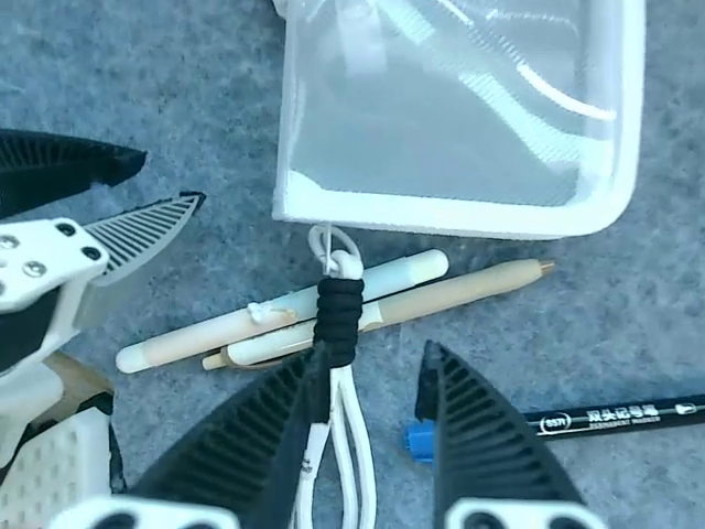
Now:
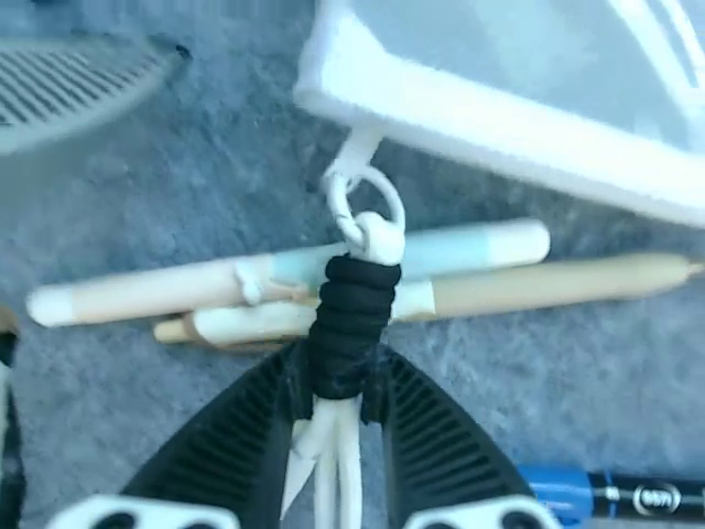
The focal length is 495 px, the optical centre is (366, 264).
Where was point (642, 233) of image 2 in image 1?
[510, 248]
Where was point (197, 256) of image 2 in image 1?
[226, 317]
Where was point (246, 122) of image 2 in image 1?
[244, 225]
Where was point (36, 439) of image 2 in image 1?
[133, 462]
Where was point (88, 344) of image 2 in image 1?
[161, 390]
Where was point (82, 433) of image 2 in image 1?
[164, 454]
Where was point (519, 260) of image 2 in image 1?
[431, 278]
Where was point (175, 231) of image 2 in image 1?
[209, 303]
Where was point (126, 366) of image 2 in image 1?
[188, 401]
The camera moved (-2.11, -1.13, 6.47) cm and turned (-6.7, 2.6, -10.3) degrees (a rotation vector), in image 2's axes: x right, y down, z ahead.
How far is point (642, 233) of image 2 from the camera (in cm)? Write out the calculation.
Match in image 1: (510, 248)
Lens distortion: small
Without the rotation = (510, 248) rotated by (6.7, -2.6, 10.3) degrees = (493, 214)
Shift in x = 493 - 642 = -149 px
Pixels from centre = 493 - 366 = 127 px
Depth = (focal length * move right - pixels from centre * move ahead) / shift = (495 * (-2.11) - 127 * 6.47) / (-149) = (-1044.45 - 821.69) / (-149) = -1866.14 / (-149) = 12.5 cm
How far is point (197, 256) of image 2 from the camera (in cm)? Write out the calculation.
Match in image 1: (226, 317)
Lens distortion: small
Without the rotation = (226, 317) rotated by (6.7, -2.6, 10.3) degrees = (200, 231)
Shift in y = 231 - 256 = -25 px
Pixels from centre = 231 - 264 = -33 px
Depth = (focal length * move down - pixels from centre * move ahead) / shift = (495 * (-1.13) - (-33) * 6.47) / (-25) = (-559.35 - (-213.51)) / (-25) = -345.84 / (-25) = 13.8 cm
